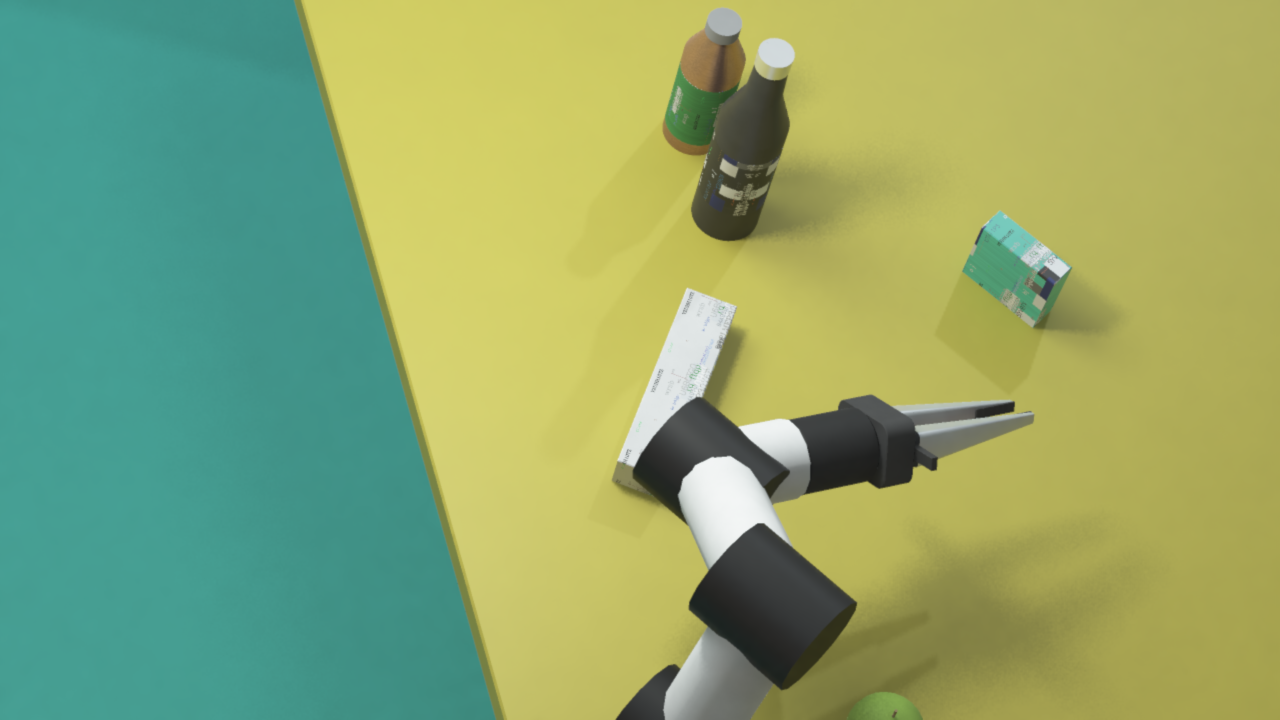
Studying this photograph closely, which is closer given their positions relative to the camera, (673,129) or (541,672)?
(541,672)

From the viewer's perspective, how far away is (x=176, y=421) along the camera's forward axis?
357.4 cm

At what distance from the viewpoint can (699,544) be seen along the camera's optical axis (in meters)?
2.322

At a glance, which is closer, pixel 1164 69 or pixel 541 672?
pixel 541 672

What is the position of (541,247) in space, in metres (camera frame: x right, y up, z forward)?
(-0.085, 0.097, 2.705)

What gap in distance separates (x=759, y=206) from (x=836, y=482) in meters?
0.360

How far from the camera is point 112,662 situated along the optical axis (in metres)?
3.404

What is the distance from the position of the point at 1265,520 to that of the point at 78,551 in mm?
1398

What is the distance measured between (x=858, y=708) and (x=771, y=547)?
28.8 centimetres

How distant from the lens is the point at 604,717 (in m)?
2.479

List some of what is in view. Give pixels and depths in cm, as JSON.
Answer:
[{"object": "box", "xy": [1016, 269], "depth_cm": 270.8}]

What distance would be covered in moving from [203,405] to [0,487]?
0.250 m

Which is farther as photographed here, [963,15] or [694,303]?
[963,15]

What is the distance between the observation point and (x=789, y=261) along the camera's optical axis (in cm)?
273.9

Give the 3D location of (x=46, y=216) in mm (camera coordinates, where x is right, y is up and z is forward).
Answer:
(-696, 168, 3691)

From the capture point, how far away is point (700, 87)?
2702 millimetres

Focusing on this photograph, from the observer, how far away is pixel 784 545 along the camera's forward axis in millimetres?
2239

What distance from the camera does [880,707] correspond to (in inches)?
96.79
